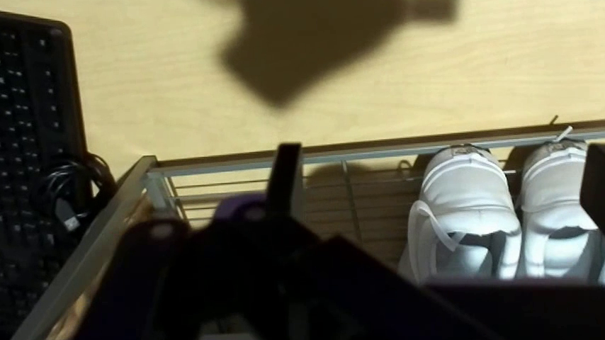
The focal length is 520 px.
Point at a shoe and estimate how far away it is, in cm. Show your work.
Location: (464, 229)
Edges: (408, 216), (513, 210)
Size in the image = sqrt((513 - 408)**2 + (216 - 210)**2) = 105 px
Real size ~ 8.7 cm
Depth = focal length * real size / size in the image = 520 * 8.7 / 105 = 43.1 cm
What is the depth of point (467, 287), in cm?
9.5
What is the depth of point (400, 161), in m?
0.523
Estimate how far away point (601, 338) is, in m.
0.082
